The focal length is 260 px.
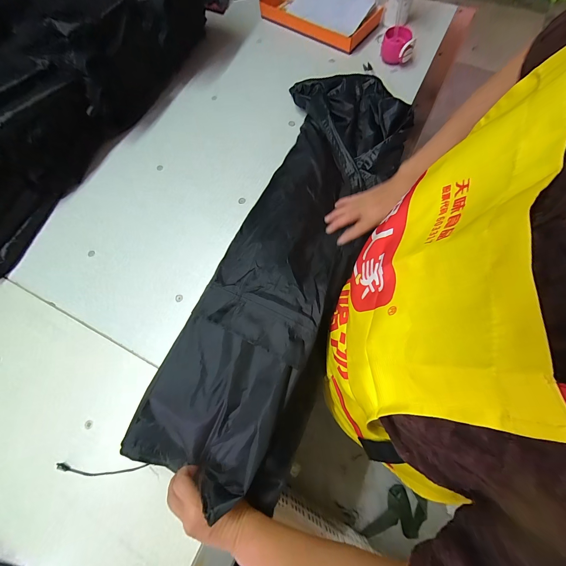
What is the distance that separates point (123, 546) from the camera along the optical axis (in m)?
0.37

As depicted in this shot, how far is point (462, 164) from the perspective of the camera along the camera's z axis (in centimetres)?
21.8

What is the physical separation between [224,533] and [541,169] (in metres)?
0.48

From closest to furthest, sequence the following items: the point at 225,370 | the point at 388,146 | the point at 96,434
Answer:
the point at 225,370, the point at 96,434, the point at 388,146

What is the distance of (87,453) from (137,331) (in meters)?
0.20

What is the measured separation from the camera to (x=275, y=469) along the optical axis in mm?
374

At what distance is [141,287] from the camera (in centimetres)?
50.3

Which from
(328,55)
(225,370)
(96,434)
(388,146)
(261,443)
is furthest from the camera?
(328,55)

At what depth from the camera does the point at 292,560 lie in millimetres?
269

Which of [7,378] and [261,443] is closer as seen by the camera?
[261,443]

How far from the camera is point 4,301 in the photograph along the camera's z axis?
0.50 metres

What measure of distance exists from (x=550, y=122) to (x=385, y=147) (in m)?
0.40

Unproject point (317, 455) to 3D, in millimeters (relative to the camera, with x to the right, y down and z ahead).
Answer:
(143, 720, 1081)

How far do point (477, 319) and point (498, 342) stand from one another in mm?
18

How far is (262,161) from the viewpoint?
59.9 centimetres

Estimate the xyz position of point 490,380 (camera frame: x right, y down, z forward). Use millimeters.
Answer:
(106, 50, 132)

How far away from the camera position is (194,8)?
26.97 inches

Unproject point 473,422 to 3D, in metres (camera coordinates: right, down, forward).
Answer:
(0.107, 0.079, 0.146)

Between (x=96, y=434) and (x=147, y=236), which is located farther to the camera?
(x=147, y=236)

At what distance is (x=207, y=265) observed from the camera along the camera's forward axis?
0.51 m

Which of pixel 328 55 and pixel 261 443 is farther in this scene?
pixel 328 55

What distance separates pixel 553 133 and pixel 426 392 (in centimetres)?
18.5

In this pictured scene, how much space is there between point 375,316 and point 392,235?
8.5cm
